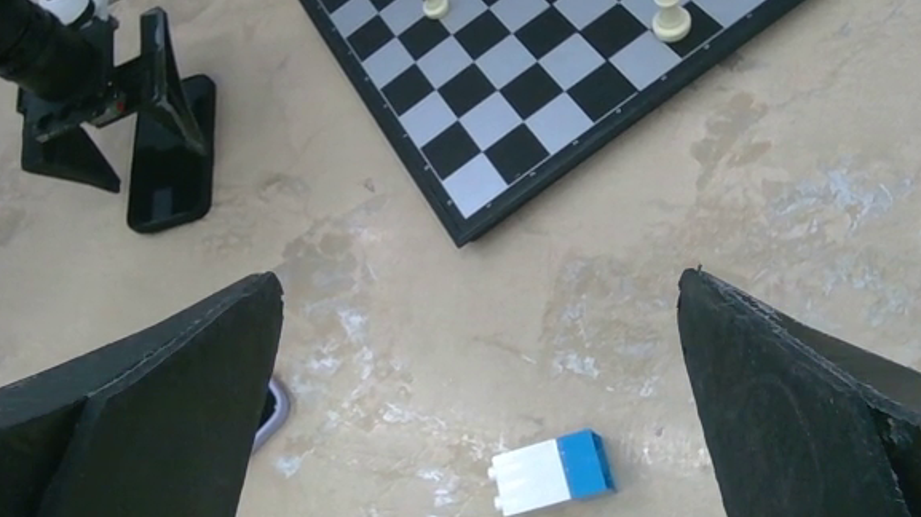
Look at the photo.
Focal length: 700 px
1. Jaw opening for the small blue-and-white block? Roughly is fine.
roughly 0.03 m
2. Which one is farther, camera-wise: the chessboard or the phone at (169,174)?
The phone, by depth.
3. For this image, determine the depth of the small blue-and-white block. Roughly is fine.
I'd say 0.37 m.
4. how far the chessboard at (508,86) from the phone at (169,174)
Roughly is fine.
Roughly 0.31 m.
5. The small blue-and-white block: how long? Roughly is fine.
0.06 m end to end.
